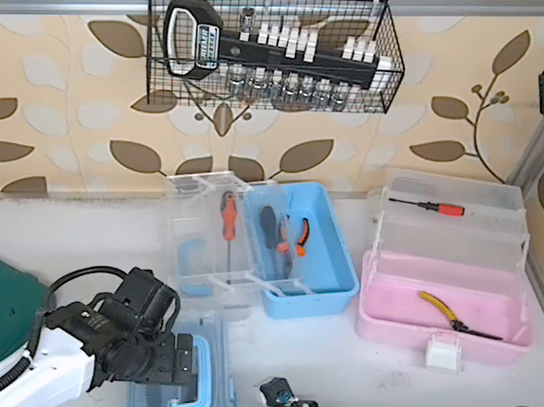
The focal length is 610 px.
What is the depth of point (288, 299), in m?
1.00
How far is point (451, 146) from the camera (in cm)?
116.6
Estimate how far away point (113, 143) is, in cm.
116.6
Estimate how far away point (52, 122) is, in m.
1.13
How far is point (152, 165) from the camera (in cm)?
120.7
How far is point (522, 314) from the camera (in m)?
0.97
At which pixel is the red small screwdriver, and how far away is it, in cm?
(454, 210), 104.2 cm
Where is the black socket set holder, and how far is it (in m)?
(197, 46), 0.880 m
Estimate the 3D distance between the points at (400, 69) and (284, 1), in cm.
20.6
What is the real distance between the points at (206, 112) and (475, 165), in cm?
54.1
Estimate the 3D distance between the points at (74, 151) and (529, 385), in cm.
89.0
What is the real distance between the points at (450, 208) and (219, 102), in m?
0.45
